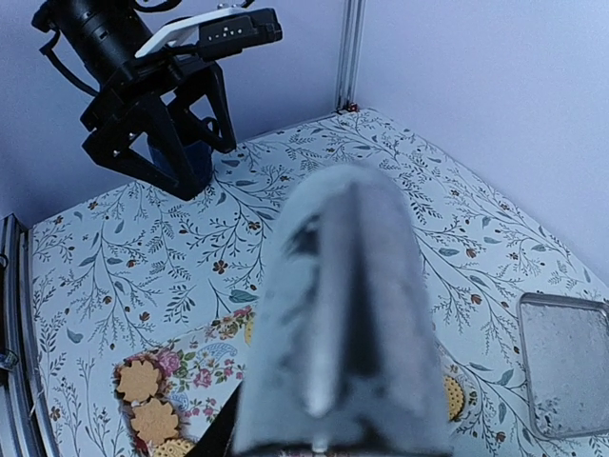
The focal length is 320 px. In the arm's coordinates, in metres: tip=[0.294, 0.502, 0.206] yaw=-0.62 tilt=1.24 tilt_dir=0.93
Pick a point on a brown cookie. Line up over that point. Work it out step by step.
Brown cookie: at (140, 378)
Going straight down, the gripper lands at: (300, 454)
Error right in the image ≈ -0.147 m
Error up in the image ≈ 0.055 m
Image right, in the arm's axes = (cos(yaw), sin(yaw)) = (cos(-0.62), sin(-0.62)) = (0.814, -0.581)
Image up, in the arm's axes = (-sin(yaw), cos(yaw)) = (0.581, 0.814)
Move = error right × image right + error up × image up = -0.147 × (0.814, -0.581) + 0.055 × (0.581, 0.814) = (-0.088, 0.130) m
Target = tip + move = (0.294, 0.502) + (-0.088, 0.130) = (0.206, 0.632) m
Distance to move = √((-0.088)² + 0.130²) = 0.157 m
Lined up already (within 0.02 m)? 0.157 ≥ 0.02, so no
